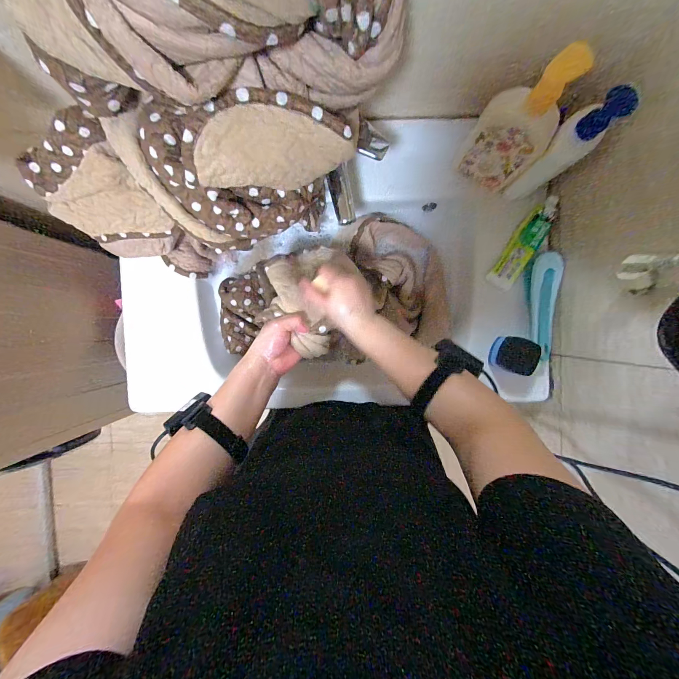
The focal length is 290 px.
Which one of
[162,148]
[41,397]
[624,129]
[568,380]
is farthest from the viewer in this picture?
[41,397]

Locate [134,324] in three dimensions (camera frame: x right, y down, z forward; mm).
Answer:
(-396, -29, 568)

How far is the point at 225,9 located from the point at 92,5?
0.301 ft

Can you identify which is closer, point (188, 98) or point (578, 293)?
point (188, 98)

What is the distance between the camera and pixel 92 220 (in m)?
0.458

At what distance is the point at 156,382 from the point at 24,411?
51.0cm

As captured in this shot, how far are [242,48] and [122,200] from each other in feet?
0.995

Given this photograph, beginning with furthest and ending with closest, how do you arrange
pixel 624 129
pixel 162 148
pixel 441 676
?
pixel 624 129, pixel 162 148, pixel 441 676

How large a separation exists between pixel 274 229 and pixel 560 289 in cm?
50.5

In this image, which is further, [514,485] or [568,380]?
[568,380]

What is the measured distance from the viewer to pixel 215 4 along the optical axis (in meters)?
0.220

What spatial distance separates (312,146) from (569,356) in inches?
20.88

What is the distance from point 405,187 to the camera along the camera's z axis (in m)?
0.561

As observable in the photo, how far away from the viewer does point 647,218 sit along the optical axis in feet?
1.284

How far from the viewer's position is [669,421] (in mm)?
354

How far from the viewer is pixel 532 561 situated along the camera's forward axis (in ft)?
0.813

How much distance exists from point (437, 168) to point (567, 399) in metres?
0.477

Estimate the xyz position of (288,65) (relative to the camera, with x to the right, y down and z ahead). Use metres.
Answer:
(-0.050, -0.271, 0.292)

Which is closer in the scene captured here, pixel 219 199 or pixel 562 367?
pixel 219 199

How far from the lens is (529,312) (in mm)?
530

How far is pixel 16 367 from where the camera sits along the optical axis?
75.0cm

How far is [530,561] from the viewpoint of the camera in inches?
9.79

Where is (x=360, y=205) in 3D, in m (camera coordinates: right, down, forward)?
(0.041, -0.259, 0.571)
